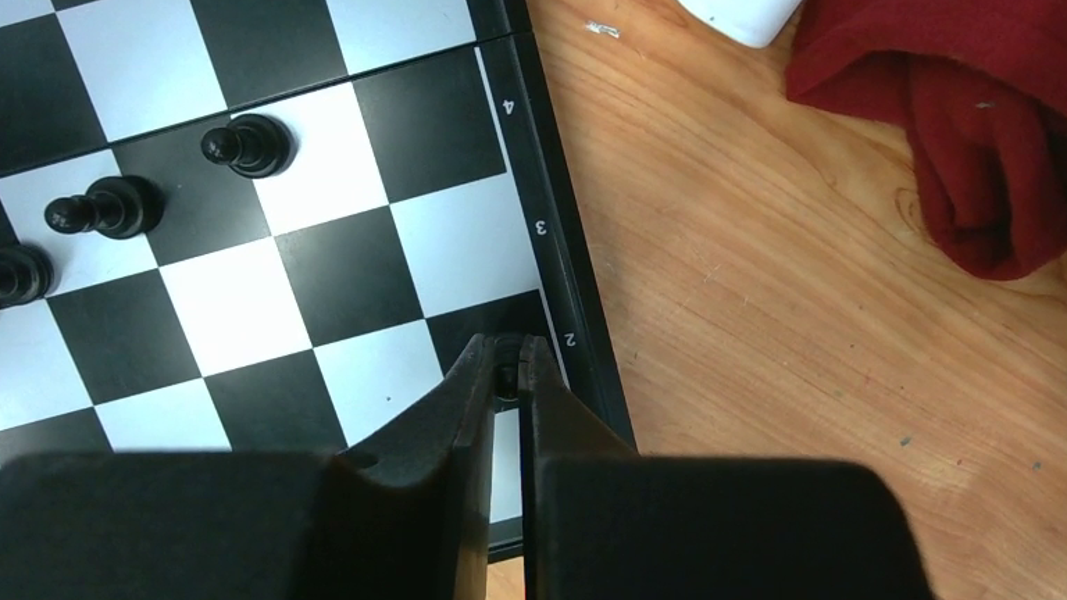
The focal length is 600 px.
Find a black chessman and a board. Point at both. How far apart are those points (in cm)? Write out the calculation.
Black chessman: pixel (247, 145), depth ≈ 14.1 cm
Board: pixel (247, 331), depth ≈ 15.8 cm
Difference across the image ≈ 4.7 cm
Depth difference = 15.8 - 14.1 = 1.7 cm
Straight-line distance = sqrt(difference across the image^2 + depth difference^2) = sqrt(4.7^2 + 1.7^2) = 5.0 cm
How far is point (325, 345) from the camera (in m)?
0.160
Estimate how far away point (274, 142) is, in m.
0.145
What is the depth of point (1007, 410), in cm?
18.8
